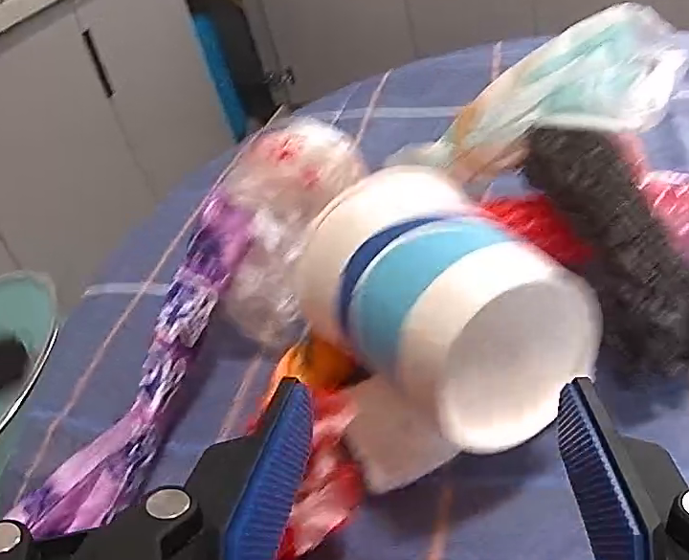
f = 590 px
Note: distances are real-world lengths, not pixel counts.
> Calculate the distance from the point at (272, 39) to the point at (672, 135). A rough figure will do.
1714 millimetres
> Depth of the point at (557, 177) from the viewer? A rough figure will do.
I'd say 214 millimetres.
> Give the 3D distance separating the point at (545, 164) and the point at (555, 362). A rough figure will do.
I get 97 millimetres.
